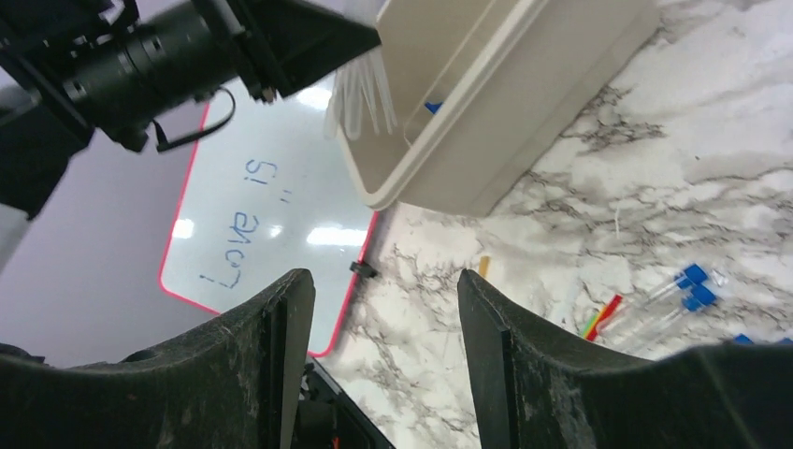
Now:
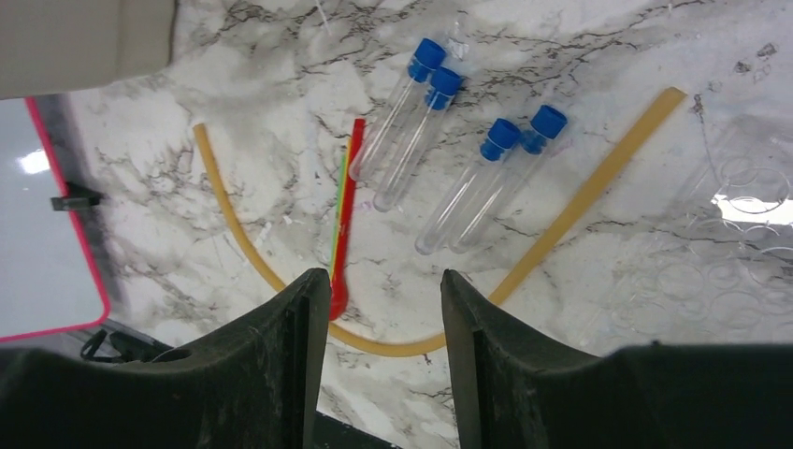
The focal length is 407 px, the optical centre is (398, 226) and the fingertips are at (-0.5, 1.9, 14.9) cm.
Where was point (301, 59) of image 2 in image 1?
[588, 245]
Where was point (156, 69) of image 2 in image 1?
[476, 215]
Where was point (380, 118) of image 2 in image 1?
[636, 301]
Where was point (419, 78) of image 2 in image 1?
[682, 286]
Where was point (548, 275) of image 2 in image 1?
out of view
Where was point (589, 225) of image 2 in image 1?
out of view
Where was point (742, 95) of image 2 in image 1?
out of view
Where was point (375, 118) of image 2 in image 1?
[632, 300]
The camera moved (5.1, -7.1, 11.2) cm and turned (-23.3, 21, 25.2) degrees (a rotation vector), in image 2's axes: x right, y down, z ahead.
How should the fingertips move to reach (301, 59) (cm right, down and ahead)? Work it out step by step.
Same point in image 1: (588, 245)
Lens distortion: small
With the camera's turn undone = (588, 245) rotated by (23.3, -21, -25.2) degrees = (392, 29)
Parallax in x = 392 - 301 = 91 px
Pixels from centre = 392 - 398 = -6 px
Depth = (focal length · move right - pixels from centre · move ahead) / parallax = (407 · 5.1 - (-6) · 11.2) / 91 = (2075.7 - (-67.2)) / 91 = 2142.9 / 91 = 23.5 cm
Right of the camera = (x - centre x) · depth / focal length = (301 - 398) · 23.5 / 407 = -5.6 cm
Down from the camera = (y - centre y) · depth / focal length = (59 - 226) · 23.5 / 407 = -9.6 cm
Offset = (right, down, depth) - fingertips = (-5.6, -9.6, 23.5) - (-0.5, 1.9, 14.9) = (-5.1, -11.5, 8.6) cm
Between the fingers? no
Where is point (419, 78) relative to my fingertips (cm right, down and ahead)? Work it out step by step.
Same point in image 1: (682, 286)
Lens distortion: too large to triangulate
Depth by eye ≈ 18.9 cm
Right of the camera = (x - centre x) · depth / focal length = (419 - 398) · 18.9 / 407 = 1.0 cm
Down from the camera = (y - centre y) · depth / focal length = (78 - 226) · 18.9 / 407 = -6.9 cm
Offset = (right, down, depth) - fingertips = (1.0, -6.9, 18.9) - (-0.5, 1.9, 14.9) = (1.5, -8.8, 4.0) cm
Between the fingers? no
